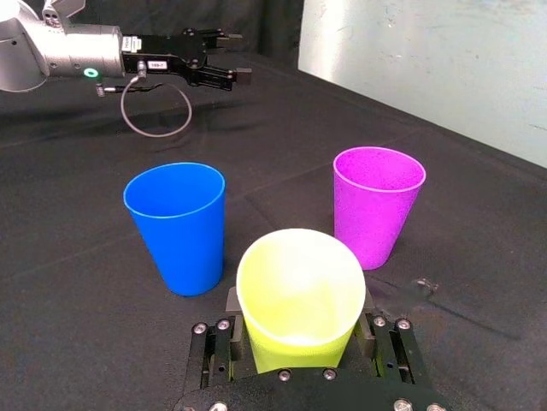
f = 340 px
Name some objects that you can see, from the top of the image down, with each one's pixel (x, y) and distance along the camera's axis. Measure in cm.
1. purple cup: [376, 189]; 21.2 cm
2. blue cup: [178, 210]; 25.4 cm

